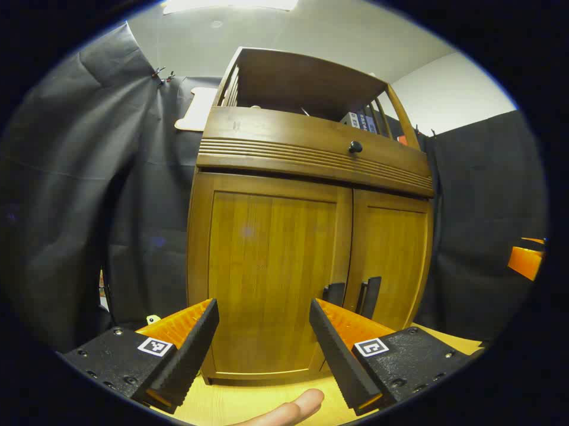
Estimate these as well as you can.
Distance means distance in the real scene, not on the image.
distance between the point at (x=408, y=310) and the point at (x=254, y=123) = 601 millimetres
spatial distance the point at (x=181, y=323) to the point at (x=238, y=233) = 190 millimetres
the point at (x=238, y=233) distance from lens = 273 millimetres
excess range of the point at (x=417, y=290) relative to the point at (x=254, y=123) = 65 millimetres
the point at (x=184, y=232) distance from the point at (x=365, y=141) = 623 millimetres
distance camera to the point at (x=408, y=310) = 351 millimetres
